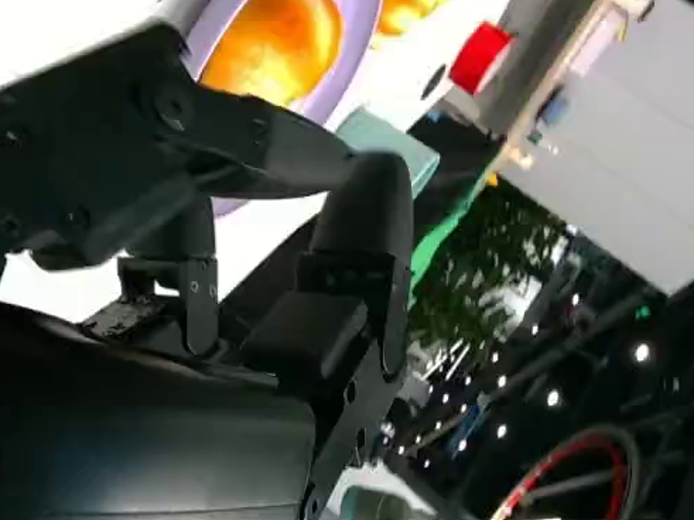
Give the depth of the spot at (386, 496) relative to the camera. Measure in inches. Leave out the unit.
59.7
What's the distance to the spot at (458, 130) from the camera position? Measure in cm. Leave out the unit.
124.8
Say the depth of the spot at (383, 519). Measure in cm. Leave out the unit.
142.8
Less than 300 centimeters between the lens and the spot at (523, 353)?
no
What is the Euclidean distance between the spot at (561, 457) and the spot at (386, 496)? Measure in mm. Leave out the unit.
4226
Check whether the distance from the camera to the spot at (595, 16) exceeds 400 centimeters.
no
